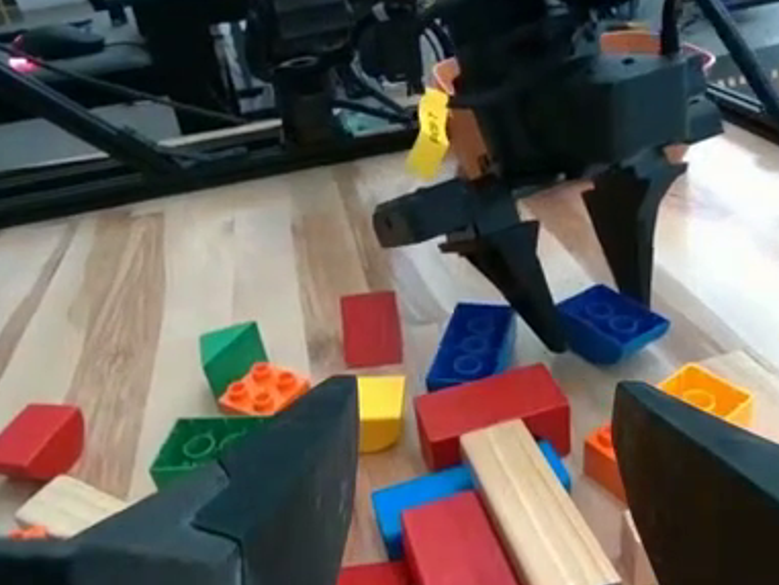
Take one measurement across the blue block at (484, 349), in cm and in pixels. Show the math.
Actual span ~ 3.5 cm
Edge pixels: (440, 346), (512, 351)
Span in pixels = sqrt((512 - 440)**2 + (351 - 346)**2) = 72 px
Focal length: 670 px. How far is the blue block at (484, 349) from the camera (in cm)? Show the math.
Distance = focal length * actual span / span in pixels = 670 * 3.5 / 72 = 32.6 cm
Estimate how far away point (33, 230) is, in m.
0.567
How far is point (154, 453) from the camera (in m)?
0.314
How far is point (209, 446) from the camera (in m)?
0.291
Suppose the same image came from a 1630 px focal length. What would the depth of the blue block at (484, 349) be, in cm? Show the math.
Distance = focal length * actual span / span in pixels = 1630 * 3.5 / 72 = 79.2 cm
